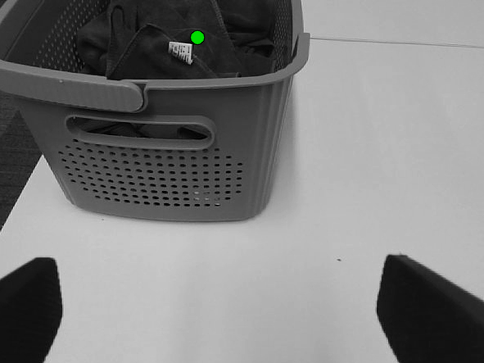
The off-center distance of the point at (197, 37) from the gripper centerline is 0.8 in to the left.
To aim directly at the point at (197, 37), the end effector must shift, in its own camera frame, up.
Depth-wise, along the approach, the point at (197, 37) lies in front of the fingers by 15.9 in.
